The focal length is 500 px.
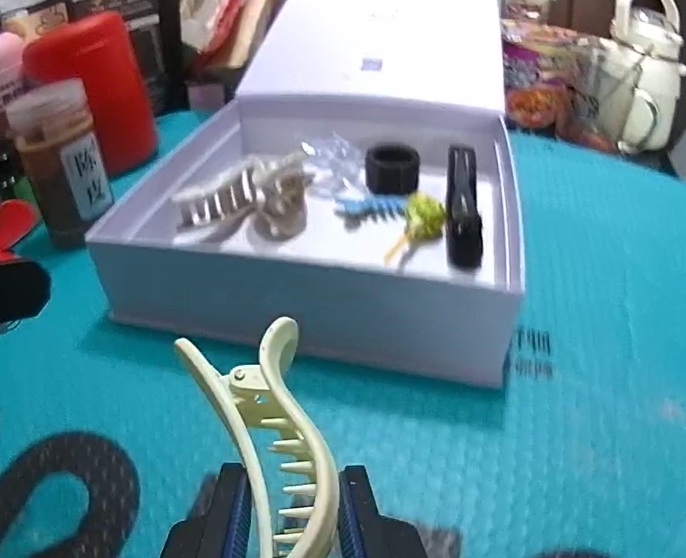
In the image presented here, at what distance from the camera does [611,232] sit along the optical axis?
0.34 metres

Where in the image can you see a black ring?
(392,168)

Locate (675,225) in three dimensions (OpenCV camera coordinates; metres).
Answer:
(0.275, -0.054, 0.346)

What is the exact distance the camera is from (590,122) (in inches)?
17.65

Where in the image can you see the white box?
(304, 311)

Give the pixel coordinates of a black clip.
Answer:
[463, 203]

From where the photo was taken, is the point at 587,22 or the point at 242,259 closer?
the point at 242,259

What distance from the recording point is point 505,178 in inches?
12.31

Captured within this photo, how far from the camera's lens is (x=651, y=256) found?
0.32m

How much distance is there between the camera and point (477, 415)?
22.0 cm

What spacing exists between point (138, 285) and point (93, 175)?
0.407 ft

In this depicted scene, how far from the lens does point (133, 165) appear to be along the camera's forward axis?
43.2 centimetres

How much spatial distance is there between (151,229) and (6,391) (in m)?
0.14

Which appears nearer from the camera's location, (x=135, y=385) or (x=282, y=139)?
(x=135, y=385)

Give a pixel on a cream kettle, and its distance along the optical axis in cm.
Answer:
(647, 60), 42.6 cm

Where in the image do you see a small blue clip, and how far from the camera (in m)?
(367, 208), 0.345 m

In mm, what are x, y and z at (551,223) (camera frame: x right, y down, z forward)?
(155, -44, 348)

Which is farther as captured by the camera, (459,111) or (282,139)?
(282,139)

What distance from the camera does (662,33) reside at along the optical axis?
421mm

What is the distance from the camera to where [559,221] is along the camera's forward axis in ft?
1.14

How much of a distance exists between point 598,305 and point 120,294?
0.28 metres

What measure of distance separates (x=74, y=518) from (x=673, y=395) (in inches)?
12.01
